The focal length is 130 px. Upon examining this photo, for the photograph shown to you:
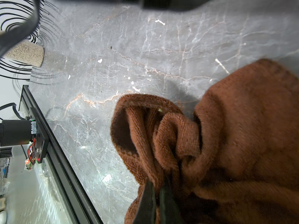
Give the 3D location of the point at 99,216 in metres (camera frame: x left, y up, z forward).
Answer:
(0.070, -0.137, 0.181)

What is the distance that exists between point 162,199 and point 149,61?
0.407ft

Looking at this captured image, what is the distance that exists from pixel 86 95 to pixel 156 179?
201 millimetres

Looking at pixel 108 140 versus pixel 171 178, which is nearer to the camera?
pixel 171 178

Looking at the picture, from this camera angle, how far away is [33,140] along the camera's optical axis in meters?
0.352

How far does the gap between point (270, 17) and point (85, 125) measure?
253 millimetres

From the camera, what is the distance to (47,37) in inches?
16.27

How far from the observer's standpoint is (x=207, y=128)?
80mm

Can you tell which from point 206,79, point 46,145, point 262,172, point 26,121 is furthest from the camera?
point 26,121

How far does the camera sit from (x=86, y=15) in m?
0.253

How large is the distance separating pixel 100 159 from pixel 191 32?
0.613 ft

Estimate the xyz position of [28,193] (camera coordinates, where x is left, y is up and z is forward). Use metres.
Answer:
(0.354, -0.224, 0.392)

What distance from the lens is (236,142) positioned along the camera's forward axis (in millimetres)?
77

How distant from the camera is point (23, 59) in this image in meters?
0.392

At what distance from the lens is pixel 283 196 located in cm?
6.4

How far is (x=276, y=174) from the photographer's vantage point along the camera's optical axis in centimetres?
7.0

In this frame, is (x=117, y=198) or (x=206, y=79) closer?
(x=206, y=79)
